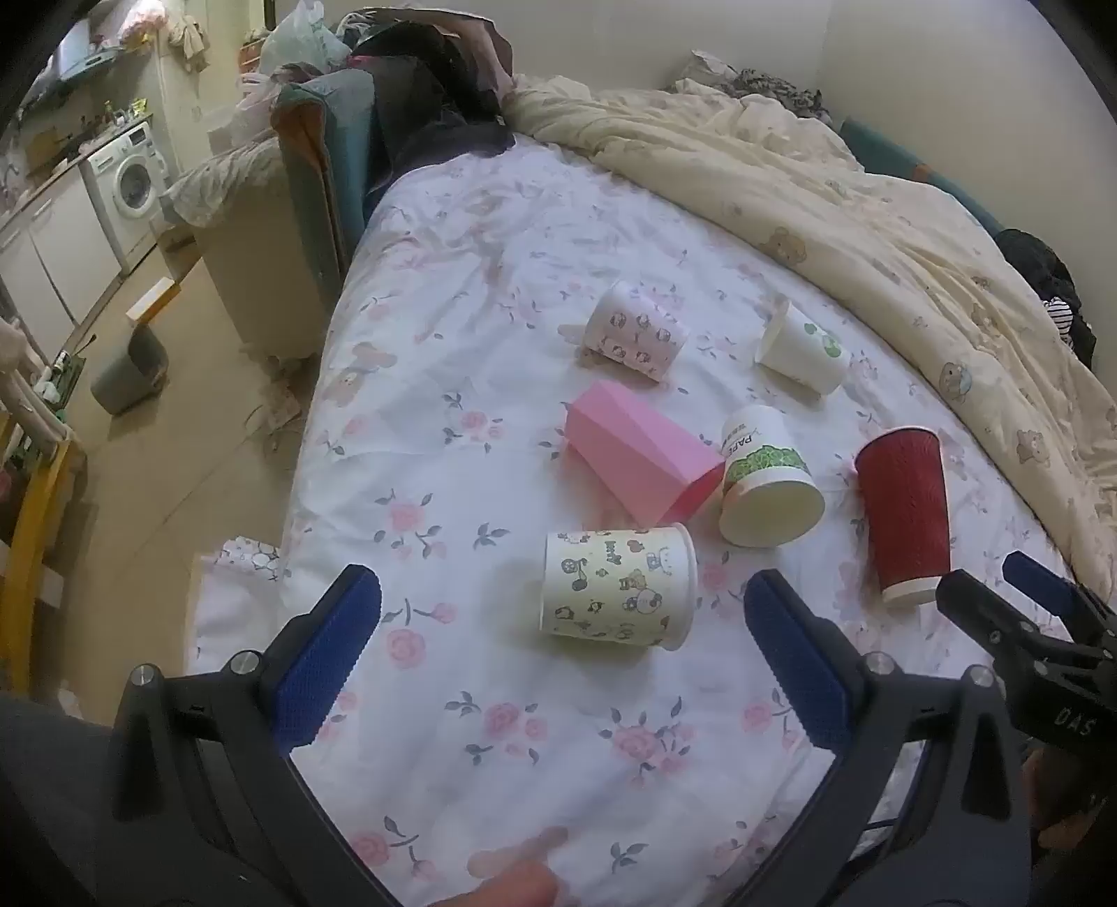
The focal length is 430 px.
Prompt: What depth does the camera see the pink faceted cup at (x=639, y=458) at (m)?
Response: approx. 0.242 m

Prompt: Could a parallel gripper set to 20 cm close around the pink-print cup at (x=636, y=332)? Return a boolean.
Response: true

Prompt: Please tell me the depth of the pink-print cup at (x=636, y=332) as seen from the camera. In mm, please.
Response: approx. 316 mm

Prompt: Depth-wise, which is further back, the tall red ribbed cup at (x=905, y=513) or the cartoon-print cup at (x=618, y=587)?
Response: the tall red ribbed cup

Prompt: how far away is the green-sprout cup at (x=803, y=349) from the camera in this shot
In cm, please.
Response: approx. 34.0 cm

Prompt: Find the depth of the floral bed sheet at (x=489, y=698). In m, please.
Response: approx. 0.193 m

